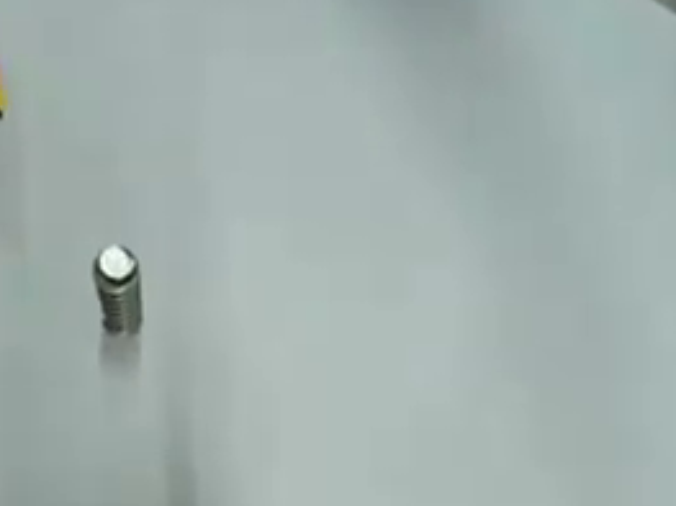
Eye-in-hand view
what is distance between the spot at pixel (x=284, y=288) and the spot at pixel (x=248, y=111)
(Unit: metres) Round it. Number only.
0.10
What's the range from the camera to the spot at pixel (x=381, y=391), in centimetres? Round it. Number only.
24
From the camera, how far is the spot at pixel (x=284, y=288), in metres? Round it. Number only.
0.24
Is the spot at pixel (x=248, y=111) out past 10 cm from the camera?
Yes.
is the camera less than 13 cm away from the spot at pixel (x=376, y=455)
No.
